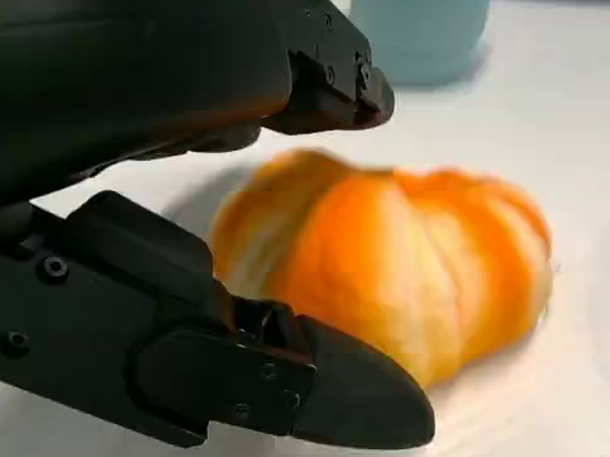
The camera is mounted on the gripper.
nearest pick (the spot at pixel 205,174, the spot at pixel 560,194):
The spot at pixel 560,194.
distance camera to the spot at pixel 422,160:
238 mm.
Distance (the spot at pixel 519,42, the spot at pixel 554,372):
253 mm.
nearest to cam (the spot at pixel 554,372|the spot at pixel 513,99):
The spot at pixel 554,372.
